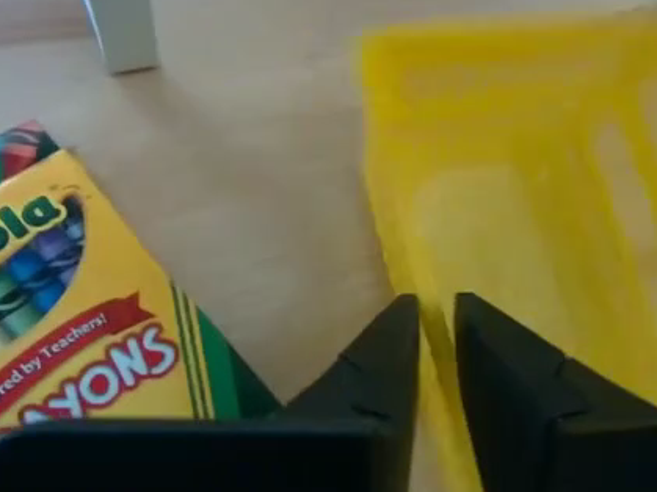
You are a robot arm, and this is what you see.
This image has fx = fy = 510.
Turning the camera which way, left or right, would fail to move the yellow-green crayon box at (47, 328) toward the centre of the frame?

right

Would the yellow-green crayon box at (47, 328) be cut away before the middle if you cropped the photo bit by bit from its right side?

no

